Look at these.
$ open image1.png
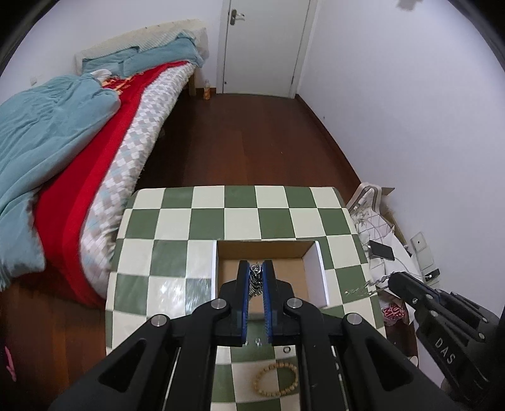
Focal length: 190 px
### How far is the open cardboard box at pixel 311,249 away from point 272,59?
Measured in 3D, the distance from the open cardboard box at pixel 311,249 to point 272,59 is 2.11 meters.

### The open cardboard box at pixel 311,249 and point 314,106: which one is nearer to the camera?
Between the open cardboard box at pixel 311,249 and point 314,106, the one closer to the camera is the open cardboard box at pixel 311,249.

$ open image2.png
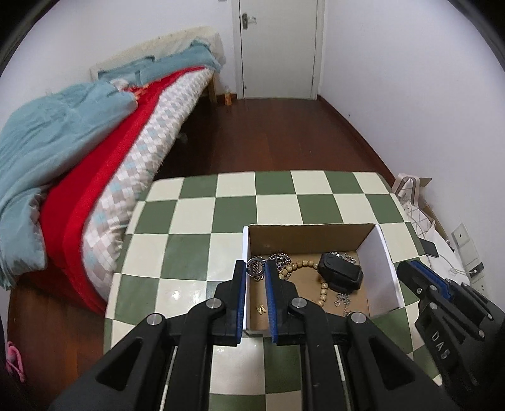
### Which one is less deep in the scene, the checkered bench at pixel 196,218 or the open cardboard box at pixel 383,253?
Of the checkered bench at pixel 196,218 and the open cardboard box at pixel 383,253, the camera is closer to the open cardboard box.

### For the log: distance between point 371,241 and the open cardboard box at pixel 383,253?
Point 371,241 and the open cardboard box at pixel 383,253 sit about 0.03 meters from each other.

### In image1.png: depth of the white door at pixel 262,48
Measured from the camera, the white door at pixel 262,48 is 1.45 meters away.

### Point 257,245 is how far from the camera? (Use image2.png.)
Point 257,245 has a depth from the camera of 0.26 meters.

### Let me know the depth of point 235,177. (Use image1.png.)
As far as I can tell, point 235,177 is 1.10 meters from the camera.

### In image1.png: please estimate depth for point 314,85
The camera sees point 314,85 at a depth of 1.53 meters.

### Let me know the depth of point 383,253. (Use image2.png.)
As far as I can tell, point 383,253 is 0.20 meters from the camera.

